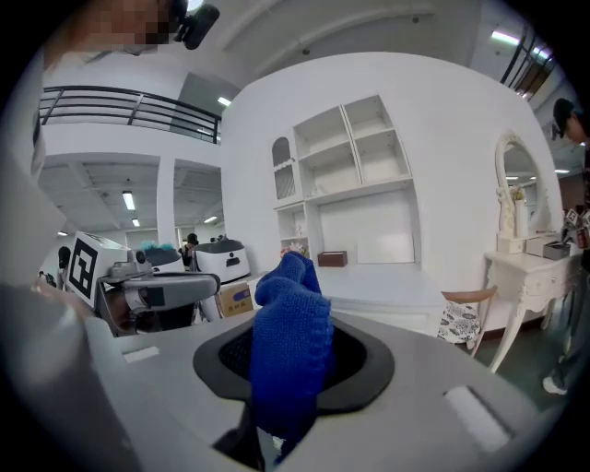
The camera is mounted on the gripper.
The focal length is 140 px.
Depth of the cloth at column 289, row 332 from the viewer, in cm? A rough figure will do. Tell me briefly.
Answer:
The cloth at column 289, row 332 appears at a camera distance of 6 cm.
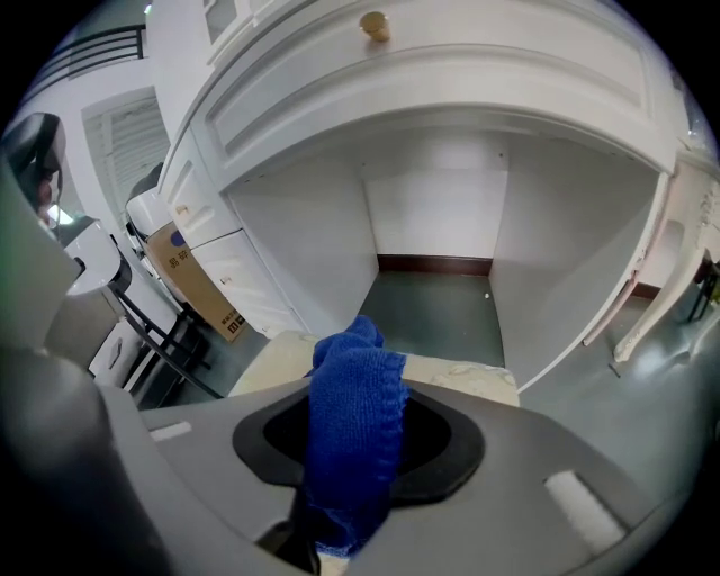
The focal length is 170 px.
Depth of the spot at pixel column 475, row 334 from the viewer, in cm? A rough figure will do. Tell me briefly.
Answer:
The spot at pixel column 475, row 334 appears at a camera distance of 56 cm.
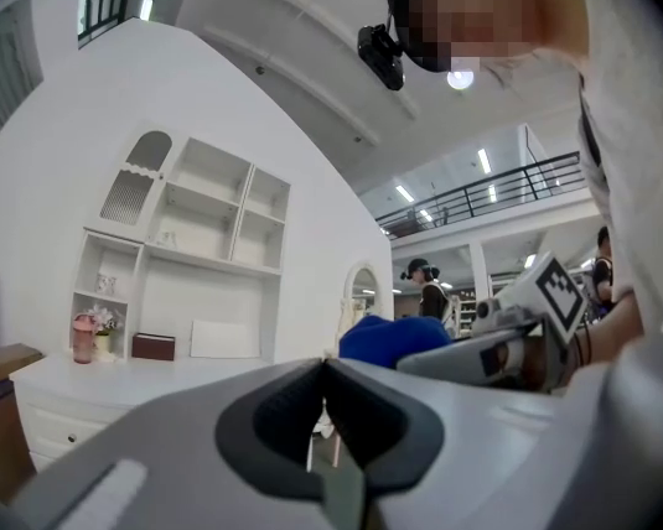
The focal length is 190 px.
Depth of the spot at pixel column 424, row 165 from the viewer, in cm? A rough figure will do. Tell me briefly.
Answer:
The spot at pixel column 424, row 165 appears at a camera distance of 450 cm.
